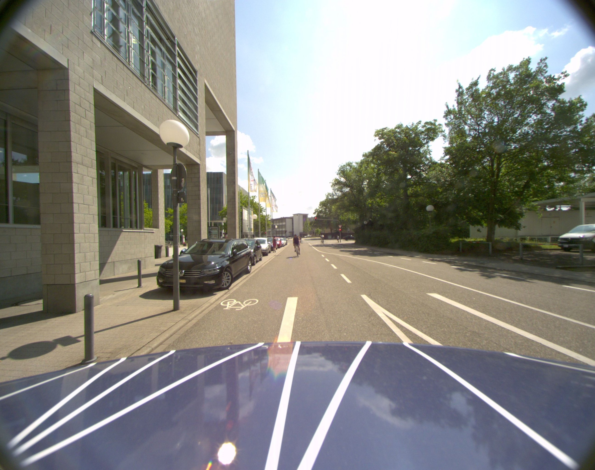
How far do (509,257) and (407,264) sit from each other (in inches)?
276

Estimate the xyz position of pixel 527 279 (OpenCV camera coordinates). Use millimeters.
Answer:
(8402, 1550, 7680)

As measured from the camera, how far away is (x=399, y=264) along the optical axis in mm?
11693

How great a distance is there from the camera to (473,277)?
8152 millimetres

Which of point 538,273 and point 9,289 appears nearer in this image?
point 9,289

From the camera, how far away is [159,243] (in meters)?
14.9

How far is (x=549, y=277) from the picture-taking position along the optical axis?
7733mm

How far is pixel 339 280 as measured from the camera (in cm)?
780

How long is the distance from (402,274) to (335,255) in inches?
318

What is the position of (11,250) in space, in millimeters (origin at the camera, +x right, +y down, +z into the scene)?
(-7040, 310, 5128)

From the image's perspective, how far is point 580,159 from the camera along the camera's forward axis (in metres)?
11.4

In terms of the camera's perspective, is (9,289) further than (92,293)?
Yes

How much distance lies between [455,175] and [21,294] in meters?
21.3

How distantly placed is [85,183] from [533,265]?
676 inches

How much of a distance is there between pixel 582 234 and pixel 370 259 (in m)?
14.9

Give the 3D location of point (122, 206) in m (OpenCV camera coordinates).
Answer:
(-7.84, -1.36, 9.29)

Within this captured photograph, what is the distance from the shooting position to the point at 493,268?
32.3 ft

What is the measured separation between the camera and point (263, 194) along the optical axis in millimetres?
25686

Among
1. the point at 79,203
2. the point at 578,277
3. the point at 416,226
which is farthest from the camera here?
the point at 416,226

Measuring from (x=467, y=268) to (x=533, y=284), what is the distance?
11.0 feet

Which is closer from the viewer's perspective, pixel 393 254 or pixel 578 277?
pixel 578 277

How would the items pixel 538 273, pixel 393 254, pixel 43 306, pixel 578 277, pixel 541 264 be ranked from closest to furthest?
1. pixel 43 306
2. pixel 578 277
3. pixel 538 273
4. pixel 541 264
5. pixel 393 254

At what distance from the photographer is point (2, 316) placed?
4420 mm
